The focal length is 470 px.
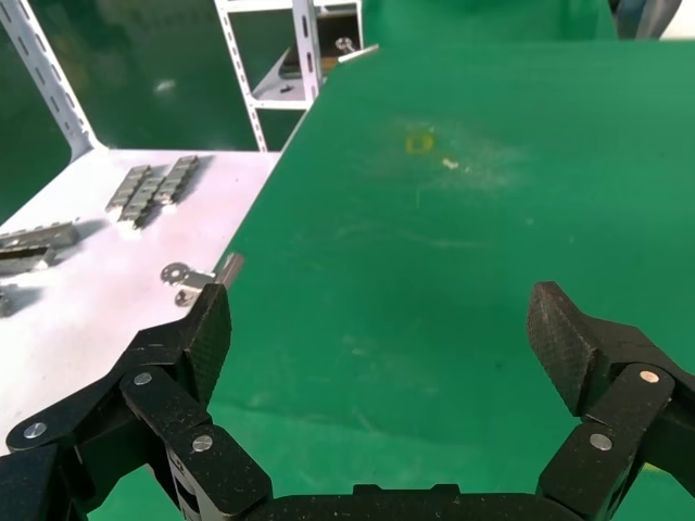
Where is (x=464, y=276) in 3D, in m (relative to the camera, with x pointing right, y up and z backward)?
(0.104, -0.014, -0.423)

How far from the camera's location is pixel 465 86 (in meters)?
0.675

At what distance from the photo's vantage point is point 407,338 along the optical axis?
0.370 metres

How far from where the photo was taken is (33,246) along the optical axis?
1.881 ft

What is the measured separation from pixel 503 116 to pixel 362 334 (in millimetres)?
393

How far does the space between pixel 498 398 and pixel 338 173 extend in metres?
0.326

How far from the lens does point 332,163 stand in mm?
573

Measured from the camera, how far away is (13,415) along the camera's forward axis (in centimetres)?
42.4

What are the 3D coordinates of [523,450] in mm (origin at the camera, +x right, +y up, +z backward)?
(111, -120, -296)

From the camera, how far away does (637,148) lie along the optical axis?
54.0 centimetres

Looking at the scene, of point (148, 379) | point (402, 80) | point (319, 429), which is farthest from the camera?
point (402, 80)

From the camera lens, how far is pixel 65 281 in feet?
1.836

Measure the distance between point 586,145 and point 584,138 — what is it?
0.050 ft

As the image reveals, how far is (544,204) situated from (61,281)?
55.7 cm

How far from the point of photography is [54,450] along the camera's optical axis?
87 millimetres

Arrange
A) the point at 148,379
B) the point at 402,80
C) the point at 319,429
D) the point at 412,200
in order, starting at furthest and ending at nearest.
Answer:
the point at 402,80, the point at 412,200, the point at 319,429, the point at 148,379

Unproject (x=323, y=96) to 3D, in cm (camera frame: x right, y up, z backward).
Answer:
(-3.6, 23.9, -68.8)

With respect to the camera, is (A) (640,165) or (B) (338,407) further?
(A) (640,165)

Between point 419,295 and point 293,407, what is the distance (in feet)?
0.490

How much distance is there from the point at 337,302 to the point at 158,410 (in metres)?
0.308

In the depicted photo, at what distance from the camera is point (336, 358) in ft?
1.158

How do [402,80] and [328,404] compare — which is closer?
[328,404]

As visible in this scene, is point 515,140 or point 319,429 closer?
point 319,429
